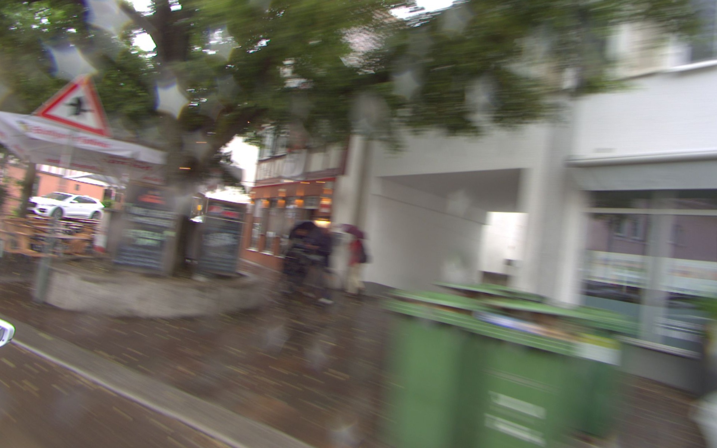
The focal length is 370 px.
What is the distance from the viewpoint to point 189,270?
6.57 m

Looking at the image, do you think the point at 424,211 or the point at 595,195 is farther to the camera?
the point at 424,211

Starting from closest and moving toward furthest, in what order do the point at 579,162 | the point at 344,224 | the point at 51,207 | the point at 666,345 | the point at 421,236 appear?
the point at 666,345 < the point at 579,162 < the point at 344,224 < the point at 421,236 < the point at 51,207

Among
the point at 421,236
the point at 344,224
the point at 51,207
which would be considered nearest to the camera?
the point at 344,224

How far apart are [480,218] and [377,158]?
4.94m

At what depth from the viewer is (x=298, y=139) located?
21.9 feet

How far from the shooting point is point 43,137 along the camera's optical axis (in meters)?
6.10

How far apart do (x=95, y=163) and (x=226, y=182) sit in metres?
3.11

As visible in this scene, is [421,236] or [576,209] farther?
[421,236]

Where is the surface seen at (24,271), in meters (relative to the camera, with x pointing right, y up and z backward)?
(-6.36, -0.68, -6.99)

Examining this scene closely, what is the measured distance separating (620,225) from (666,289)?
18.6 ft

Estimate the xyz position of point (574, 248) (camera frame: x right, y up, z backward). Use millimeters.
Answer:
(3602, -241, -6204)

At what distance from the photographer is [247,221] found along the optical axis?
22.2ft

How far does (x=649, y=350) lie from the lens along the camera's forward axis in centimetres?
534

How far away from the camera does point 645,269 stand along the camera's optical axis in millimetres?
5728

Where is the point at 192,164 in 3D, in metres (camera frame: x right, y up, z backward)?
(-2.90, 1.16, -6.36)

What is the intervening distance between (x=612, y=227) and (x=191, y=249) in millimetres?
11007

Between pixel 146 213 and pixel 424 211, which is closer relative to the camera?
pixel 146 213

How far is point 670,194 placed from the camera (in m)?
5.43

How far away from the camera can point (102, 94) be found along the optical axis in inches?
264

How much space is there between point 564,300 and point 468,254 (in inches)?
250

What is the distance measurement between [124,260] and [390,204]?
258 inches

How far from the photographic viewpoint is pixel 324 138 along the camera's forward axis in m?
6.60
